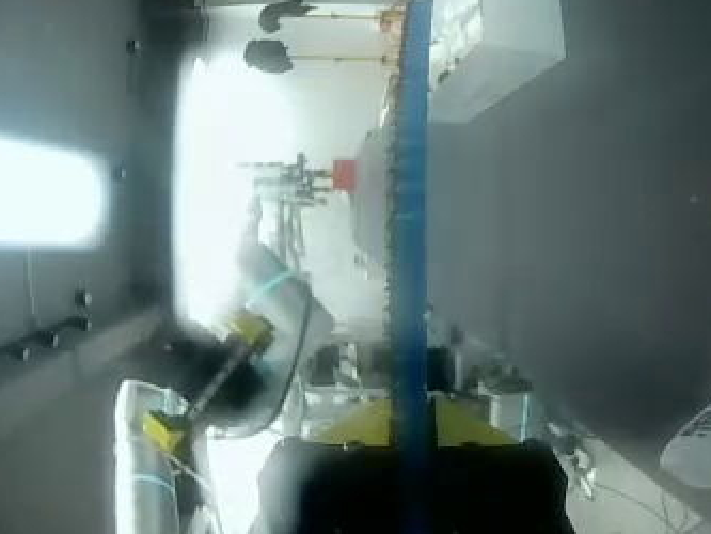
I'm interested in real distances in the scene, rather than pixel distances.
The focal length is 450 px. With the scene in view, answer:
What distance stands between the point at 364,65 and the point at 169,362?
4791mm

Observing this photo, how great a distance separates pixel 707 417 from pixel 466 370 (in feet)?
7.360

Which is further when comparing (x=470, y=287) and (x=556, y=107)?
(x=470, y=287)

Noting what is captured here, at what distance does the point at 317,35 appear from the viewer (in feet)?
14.986

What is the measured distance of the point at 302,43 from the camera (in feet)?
15.001

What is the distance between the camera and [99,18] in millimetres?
3162

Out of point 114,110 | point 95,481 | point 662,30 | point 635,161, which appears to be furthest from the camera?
point 114,110

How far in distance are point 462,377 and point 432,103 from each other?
5.991ft

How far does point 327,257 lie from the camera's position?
178.11 inches

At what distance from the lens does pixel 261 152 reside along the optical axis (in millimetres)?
4614

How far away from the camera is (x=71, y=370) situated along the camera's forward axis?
304.6 cm

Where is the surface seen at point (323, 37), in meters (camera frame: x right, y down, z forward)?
(-0.423, -2.530, 4.570)

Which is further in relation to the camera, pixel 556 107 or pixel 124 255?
pixel 124 255

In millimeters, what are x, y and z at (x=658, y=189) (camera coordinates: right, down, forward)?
(232, -58, 287)

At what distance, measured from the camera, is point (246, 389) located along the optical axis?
404mm

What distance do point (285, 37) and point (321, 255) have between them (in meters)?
2.477

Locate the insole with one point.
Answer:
[415,317]

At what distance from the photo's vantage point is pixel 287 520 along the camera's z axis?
6.7cm
